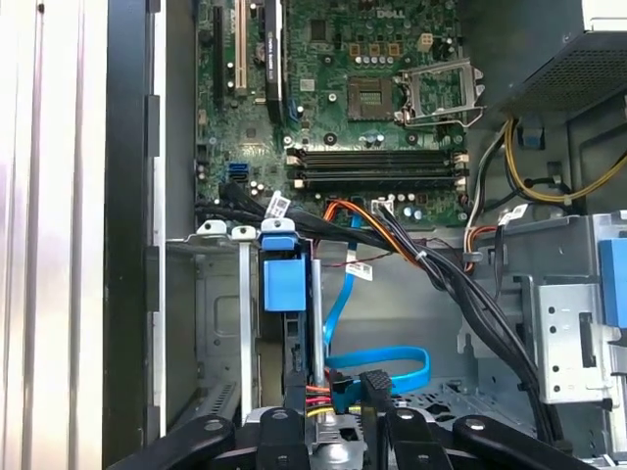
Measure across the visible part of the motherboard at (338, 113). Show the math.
Actual size ≈ 23.9 cm
Edge pixels: (197, 111), (464, 115)
Size in pixels = √((464 - 197)² + (115 - 111)²) = 267 px
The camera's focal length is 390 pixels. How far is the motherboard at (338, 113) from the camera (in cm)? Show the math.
Distance = focal length × actual size / size in pixels = 390 × 23.9 / 267 = 34.9 cm
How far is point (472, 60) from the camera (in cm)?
35.4
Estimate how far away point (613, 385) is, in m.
0.202
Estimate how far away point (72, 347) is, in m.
0.343
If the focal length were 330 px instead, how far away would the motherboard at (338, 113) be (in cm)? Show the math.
Distance = focal length × actual size / size in pixels = 330 × 23.9 / 267 = 29.5 cm
